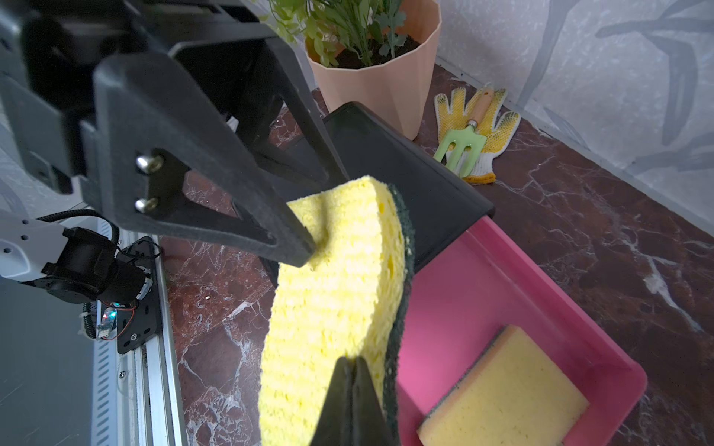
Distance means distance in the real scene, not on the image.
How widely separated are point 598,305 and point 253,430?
1.503 feet

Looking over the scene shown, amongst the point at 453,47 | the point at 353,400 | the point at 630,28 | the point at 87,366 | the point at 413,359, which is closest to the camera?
the point at 353,400

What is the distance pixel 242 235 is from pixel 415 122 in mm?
403

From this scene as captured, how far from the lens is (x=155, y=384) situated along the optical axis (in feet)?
1.222

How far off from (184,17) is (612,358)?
13.18 inches

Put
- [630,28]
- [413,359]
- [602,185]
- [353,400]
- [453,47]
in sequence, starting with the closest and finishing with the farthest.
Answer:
[353,400]
[413,359]
[630,28]
[602,185]
[453,47]

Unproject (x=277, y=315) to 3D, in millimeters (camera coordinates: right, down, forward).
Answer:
(-34, 41, 121)

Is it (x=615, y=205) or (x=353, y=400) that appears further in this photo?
(x=615, y=205)

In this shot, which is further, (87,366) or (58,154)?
(87,366)

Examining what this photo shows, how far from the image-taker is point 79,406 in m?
0.379

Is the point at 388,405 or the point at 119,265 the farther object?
the point at 119,265

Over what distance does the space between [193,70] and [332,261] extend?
0.283ft

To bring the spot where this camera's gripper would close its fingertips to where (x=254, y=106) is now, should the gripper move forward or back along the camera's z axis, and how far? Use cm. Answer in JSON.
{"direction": "forward", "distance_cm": 4.4}

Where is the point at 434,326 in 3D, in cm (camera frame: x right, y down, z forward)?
(7.7, 8.5, 22.6)

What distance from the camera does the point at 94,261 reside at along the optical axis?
14.26 inches

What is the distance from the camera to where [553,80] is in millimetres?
424

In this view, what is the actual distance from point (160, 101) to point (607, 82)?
54.6 centimetres

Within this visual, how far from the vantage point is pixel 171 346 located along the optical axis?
1.290 feet

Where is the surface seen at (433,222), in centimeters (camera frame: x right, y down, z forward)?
(6.8, -0.2, 20.0)

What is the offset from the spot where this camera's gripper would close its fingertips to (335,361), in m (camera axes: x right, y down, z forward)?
(-0.006, -0.003, -0.001)

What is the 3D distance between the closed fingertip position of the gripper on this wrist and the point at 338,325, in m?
0.015

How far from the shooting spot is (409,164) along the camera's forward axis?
0.231 m

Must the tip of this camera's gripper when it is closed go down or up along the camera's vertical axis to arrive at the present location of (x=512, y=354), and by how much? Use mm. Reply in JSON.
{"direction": "down", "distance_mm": 46}

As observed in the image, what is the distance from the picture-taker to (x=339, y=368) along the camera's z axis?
0.281ft

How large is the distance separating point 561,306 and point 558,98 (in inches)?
15.47

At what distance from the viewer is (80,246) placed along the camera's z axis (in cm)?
35.2

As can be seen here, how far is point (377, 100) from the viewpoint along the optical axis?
35.6 cm
